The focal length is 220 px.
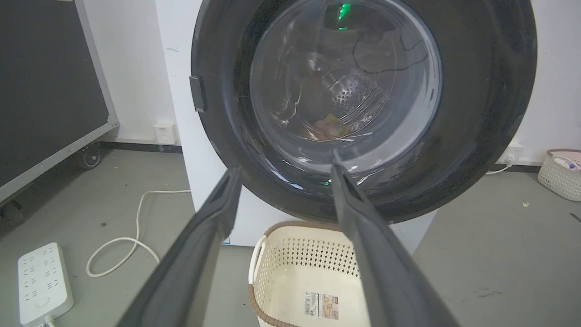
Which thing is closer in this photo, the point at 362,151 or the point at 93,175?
the point at 362,151

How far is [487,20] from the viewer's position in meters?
0.297

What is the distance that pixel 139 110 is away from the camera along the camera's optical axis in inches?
41.24

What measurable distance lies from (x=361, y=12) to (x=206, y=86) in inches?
11.19

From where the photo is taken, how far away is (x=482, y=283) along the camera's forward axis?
59.9cm

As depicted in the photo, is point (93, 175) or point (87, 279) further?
point (93, 175)

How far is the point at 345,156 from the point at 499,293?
0.596m

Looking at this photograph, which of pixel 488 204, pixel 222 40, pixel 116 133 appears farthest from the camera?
pixel 116 133

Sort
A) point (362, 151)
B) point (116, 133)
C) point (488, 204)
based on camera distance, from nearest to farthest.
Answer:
point (362, 151) → point (488, 204) → point (116, 133)

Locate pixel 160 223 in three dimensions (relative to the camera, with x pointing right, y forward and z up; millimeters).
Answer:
(-437, 744, -218)

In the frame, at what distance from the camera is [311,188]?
1.574 feet

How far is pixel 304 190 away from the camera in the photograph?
0.482 meters

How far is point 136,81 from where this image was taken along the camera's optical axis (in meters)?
0.975

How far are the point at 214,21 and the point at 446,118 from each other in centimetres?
42.0

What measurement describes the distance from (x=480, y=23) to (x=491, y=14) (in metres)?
0.016

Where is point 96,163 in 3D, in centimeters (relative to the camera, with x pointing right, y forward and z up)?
(-91.6, 102.5, -1.8)

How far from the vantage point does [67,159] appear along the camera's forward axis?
3.137 ft

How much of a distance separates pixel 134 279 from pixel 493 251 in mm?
1078

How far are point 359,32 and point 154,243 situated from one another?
2.550ft

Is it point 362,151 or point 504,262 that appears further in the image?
point 504,262

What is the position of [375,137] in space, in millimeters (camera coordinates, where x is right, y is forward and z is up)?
(180, 462, 45)

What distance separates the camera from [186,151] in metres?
0.486

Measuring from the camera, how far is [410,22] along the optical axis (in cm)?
33.9
